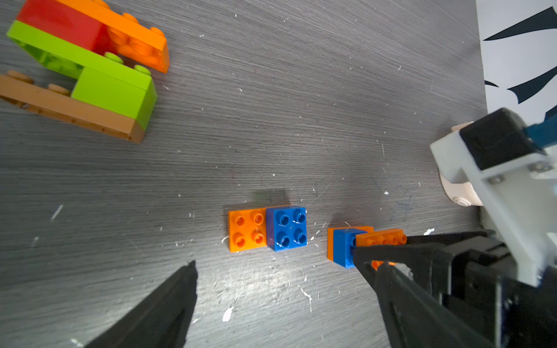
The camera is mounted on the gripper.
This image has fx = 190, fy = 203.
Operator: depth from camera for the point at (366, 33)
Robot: 0.284 meters
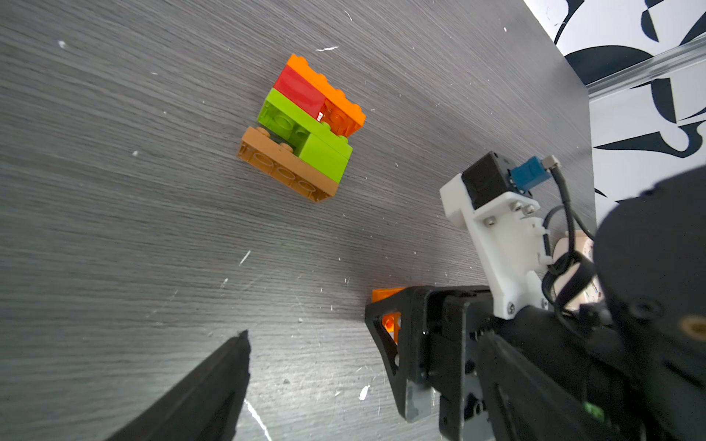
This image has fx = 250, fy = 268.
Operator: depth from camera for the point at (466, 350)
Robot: 0.118 meters
